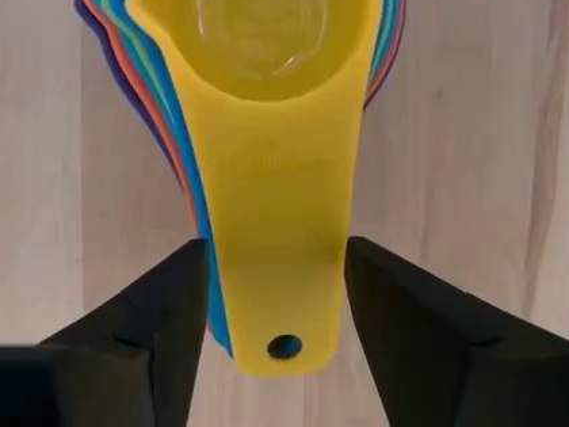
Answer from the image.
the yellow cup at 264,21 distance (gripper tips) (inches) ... 2.3
